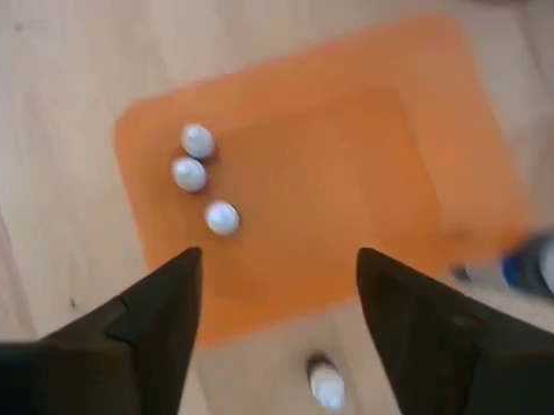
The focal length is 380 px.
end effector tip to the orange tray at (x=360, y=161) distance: 6.3 inches
